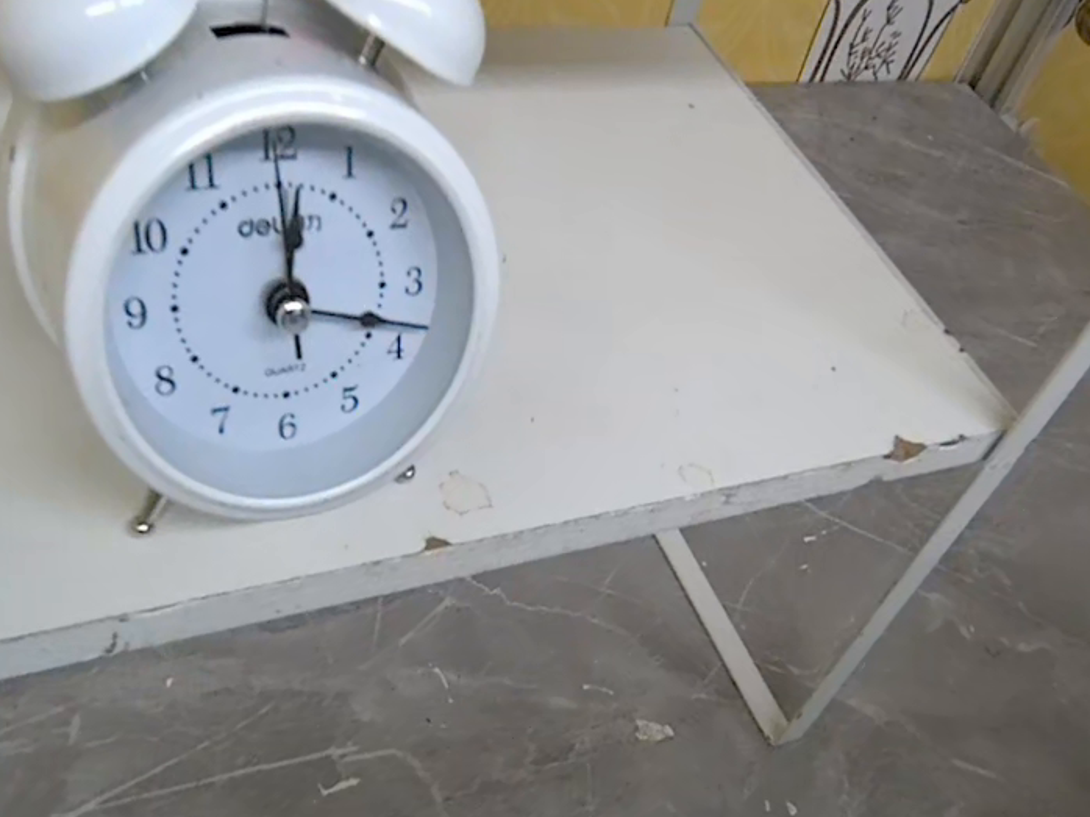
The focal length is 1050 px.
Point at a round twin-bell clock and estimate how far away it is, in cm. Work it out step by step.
Location: (256, 255)
Edge pixels: (8, 170), (419, 112)
Size in the image = √((419 - 8)² + (170 - 112)²) = 415 px
Real size ≈ 7.0 cm
Distance from the camera = focal length · real size / size in the image = 1050 · 7.0 / 415 = 17.7 cm
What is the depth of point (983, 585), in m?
0.484
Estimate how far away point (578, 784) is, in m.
0.378
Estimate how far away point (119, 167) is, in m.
0.148
